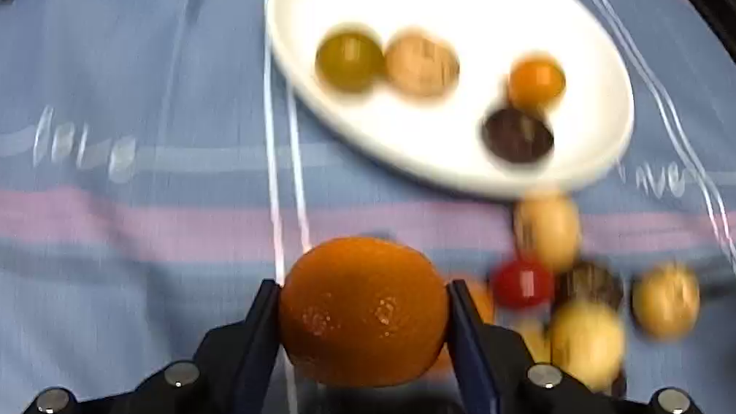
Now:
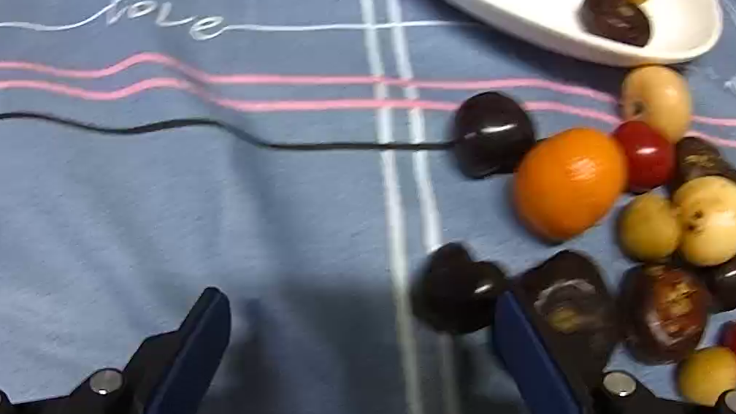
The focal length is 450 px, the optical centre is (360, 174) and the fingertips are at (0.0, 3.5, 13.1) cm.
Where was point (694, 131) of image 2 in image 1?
[584, 250]
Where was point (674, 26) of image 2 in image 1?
[581, 130]
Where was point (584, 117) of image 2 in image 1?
[472, 246]
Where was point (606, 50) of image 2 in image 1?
[497, 182]
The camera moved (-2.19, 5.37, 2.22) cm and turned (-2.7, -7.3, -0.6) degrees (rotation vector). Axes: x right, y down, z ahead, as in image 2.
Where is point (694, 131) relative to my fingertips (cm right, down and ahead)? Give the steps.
Same point in image 1: (584, 250)
Lens distortion: too large to triangulate
Estimated depth ≈ 20.1 cm
Right of the camera ≈ 18.8 cm
Down from the camera ≈ -2.5 cm
From the fingertips = (right, down, depth) - fingertips = (18.8, -2.5, 20.1) - (0.0, 3.5, 13.1) = (18.8, -6.0, 7.0) cm
Would closing now pinch that exact spot? no
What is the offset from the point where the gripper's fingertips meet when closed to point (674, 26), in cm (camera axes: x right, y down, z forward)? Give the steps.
Same point in image 1: (581, 130)
Lens distortion: too large to triangulate
Estimated depth ≈ 23.1 cm
Right of the camera ≈ 20.7 cm
Down from the camera ≈ -9.8 cm
From the fingertips = (right, down, depth) - fingertips = (20.7, -9.8, 23.1) - (0.0, 3.5, 13.1) = (20.7, -13.3, 10.0) cm
Would closing now pinch that exact spot? no
